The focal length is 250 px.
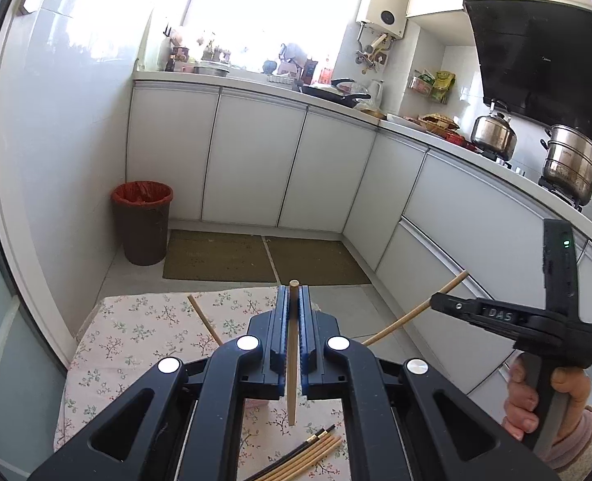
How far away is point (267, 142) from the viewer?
3.543 ft

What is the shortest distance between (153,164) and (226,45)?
952 mm

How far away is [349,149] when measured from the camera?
1208 mm

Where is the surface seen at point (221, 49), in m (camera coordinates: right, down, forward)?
(-0.475, -1.210, 1.219)

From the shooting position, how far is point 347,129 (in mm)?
1144

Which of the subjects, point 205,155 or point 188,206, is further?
point 188,206

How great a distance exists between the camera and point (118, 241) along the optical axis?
96.5 centimetres

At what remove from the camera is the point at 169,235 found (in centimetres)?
116.6

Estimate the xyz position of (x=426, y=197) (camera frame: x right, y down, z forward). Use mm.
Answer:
(515, -167, 898)

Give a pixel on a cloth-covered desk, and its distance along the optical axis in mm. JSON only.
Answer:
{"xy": [131, 333], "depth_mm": 416}

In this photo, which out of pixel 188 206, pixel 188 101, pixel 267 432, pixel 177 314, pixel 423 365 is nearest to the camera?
pixel 423 365

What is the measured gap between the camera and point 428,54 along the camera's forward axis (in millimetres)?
1186

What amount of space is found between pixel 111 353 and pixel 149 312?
13.6cm

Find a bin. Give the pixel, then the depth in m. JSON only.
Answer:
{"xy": [142, 222], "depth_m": 0.834}

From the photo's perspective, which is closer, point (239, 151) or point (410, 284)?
point (410, 284)

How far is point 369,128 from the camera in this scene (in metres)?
1.17

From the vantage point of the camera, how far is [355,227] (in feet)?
4.48

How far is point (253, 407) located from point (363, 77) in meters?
1.90

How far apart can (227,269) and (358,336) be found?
24.47 inches
